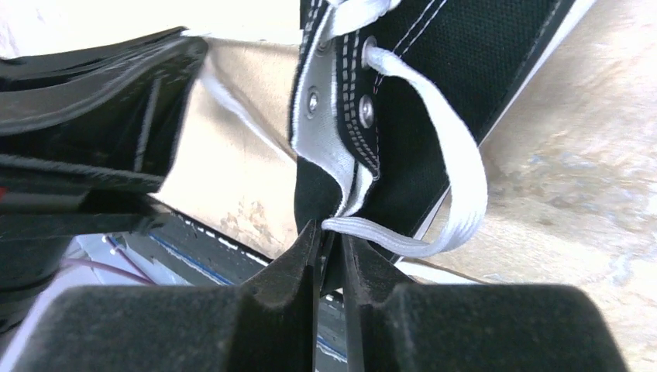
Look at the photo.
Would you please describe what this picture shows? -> The picture shows a close-up of a black canvas shoe with white laces and metal eyelets, with dark gripper fingers around it and a mottled pale surface on the right.
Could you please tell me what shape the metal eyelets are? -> The metal eyelets are round.
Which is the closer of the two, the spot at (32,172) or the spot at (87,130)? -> The spot at (32,172)
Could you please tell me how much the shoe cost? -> I'm sorry, but the photo doesn't show how much the shoe cost.
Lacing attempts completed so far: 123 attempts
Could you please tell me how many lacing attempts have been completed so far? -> 123 attempts
